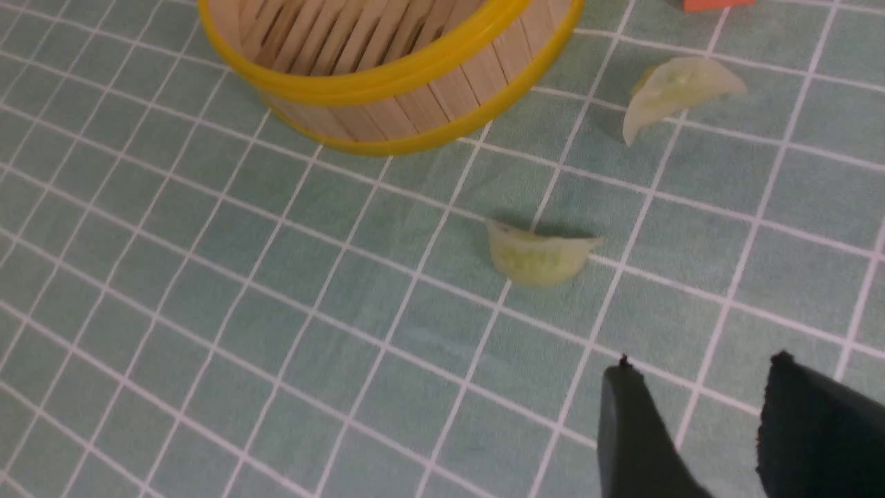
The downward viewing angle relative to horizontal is 61°.
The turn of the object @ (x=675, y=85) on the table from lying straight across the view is 18°.
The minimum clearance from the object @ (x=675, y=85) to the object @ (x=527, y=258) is 5.8 centimeters.
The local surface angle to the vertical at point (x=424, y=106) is 1°.
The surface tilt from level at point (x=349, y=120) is 90°.
